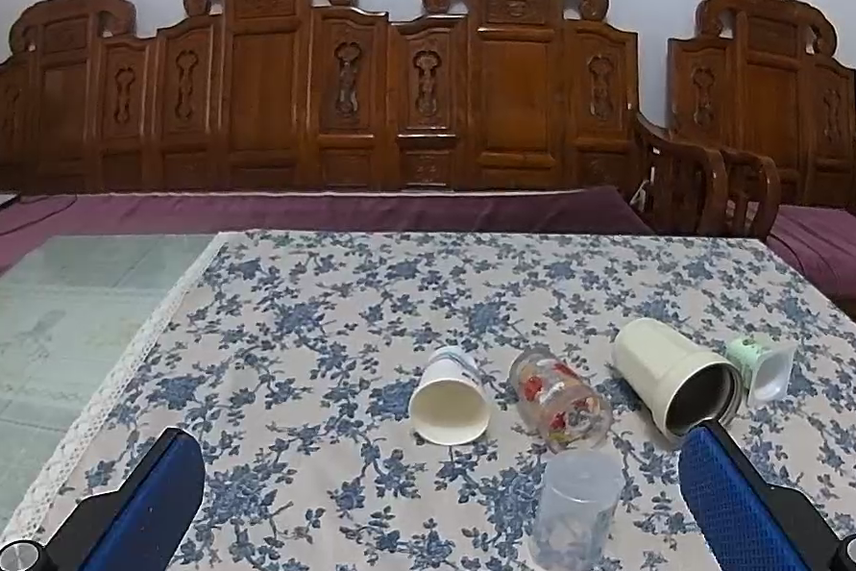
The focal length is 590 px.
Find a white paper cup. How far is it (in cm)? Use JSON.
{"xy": [452, 409], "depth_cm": 51.4}
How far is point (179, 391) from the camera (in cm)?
56.6
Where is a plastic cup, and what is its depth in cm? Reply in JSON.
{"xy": [579, 488], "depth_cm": 36.5}
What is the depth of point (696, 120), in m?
1.60
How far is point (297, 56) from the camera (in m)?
1.56
